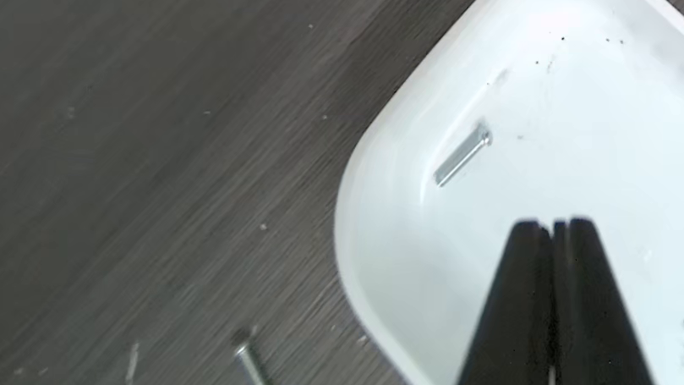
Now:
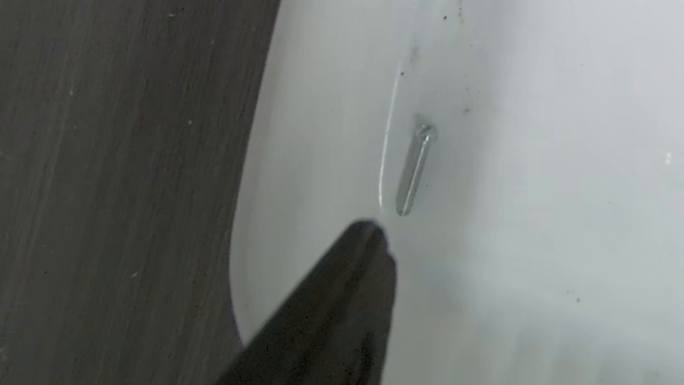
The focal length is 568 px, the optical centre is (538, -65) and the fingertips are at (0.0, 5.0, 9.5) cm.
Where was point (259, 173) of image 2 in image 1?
[397, 106]
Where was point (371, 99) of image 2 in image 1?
[460, 89]
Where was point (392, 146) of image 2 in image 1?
[455, 131]
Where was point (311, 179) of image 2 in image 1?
[407, 126]
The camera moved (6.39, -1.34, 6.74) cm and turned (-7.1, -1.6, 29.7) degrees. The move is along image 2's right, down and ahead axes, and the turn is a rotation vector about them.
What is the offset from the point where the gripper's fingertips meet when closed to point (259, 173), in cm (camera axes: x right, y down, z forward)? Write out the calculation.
Same point in image 1: (397, 106)
Lens distortion: small
Corrected for the turn = (397, 106) rotated by (7.1, 1.6, -29.7) degrees = (499, 75)
Shift in x = 499 − 259 = 240 px
Pixels from centre = 499 − 538 = -39 px
Depth = (focal length × move right − pixels from centre × move ahead) / shift = (568 × 6.39 − (-39) × 6.74) / 240 = (3629.52 − (-262.86)) / 240 = 3892.38 / 240 = 16.2 cm
Right of the camera ≈ -8.0 cm
Down from the camera ≈ 6.4 cm
Offset = (right, down, depth) − fingertips = (-8.0, 6.4, 16.2) − (0.0, 5.0, 9.5) = (-8.0, 1.4, 6.7) cm
Between the fingers? no
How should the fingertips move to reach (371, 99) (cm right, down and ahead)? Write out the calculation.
Same point in image 1: (460, 89)
Lens distortion: small
Corrected for the turn = (460, 89) rotated by (7.1, 1.6, -29.7) degrees = (544, 32)
Shift in x = 544 − 371 = 173 px
Pixels from centre = 544 − 538 = 6 px
Depth = (focal length × move right − pixels from centre × move ahead) / shift = (568 × 6.39 − 6 × 6.74) / 173 = (3629.52 − 40.44) / 173 = 3589.08 / 173 = 20.7 cm
Right of the camera ≈ -6.1 cm
Down from the camera ≈ 5.6 cm
Offset = (right, down, depth) − fingertips = (-6.1, 5.6, 20.7) − (0.0, 5.0, 9.5) = (-6.1, 0.6, 11.2) cm
Between the fingers? no
